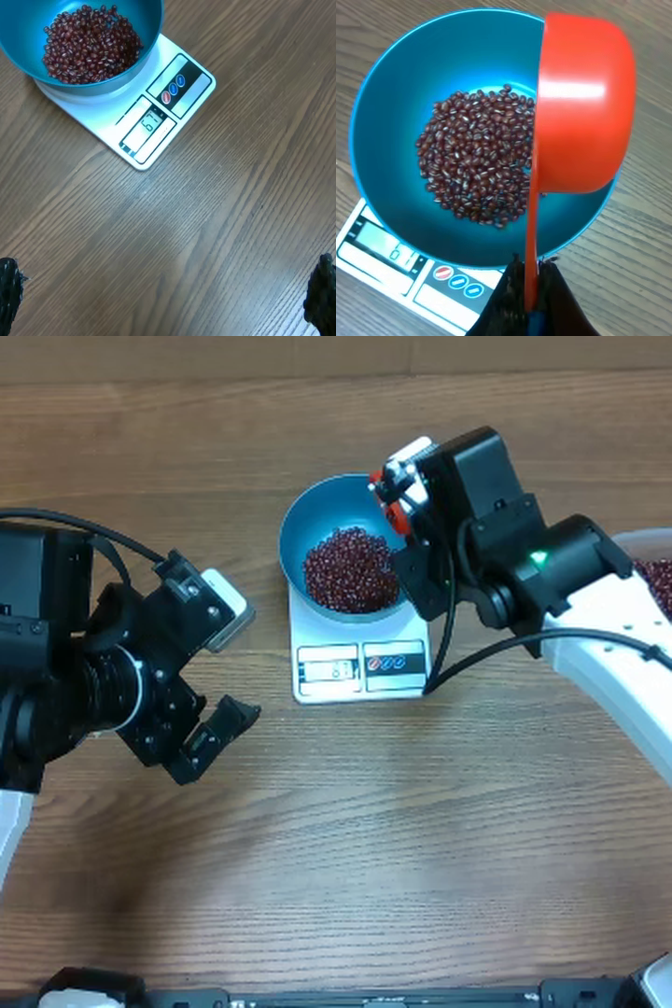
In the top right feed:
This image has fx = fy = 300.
how much do we shift the wrist sideways to center the fingers on the beans at pixel (481, 154)
A rough figure will do.
=> Best guess: 5 cm to the left.
Quick one: depth of the beans at pixel (481, 154)? A rough figure will do.
=> 23 cm.
